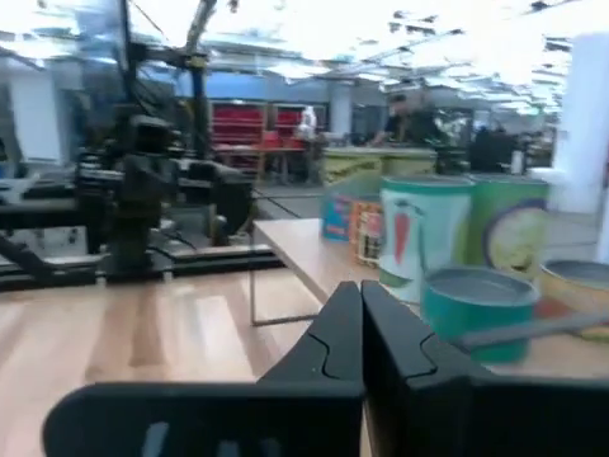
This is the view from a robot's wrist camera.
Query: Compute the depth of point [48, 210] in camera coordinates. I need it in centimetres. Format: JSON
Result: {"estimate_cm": 110.3}
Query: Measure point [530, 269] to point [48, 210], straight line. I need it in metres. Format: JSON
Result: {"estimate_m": 1.163}
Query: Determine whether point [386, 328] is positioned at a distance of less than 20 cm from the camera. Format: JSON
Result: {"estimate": true}
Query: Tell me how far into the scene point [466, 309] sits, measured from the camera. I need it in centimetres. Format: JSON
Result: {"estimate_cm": 20.7}
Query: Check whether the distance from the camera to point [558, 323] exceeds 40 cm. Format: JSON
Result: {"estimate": false}
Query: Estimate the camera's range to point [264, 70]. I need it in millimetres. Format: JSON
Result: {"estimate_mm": 5313}
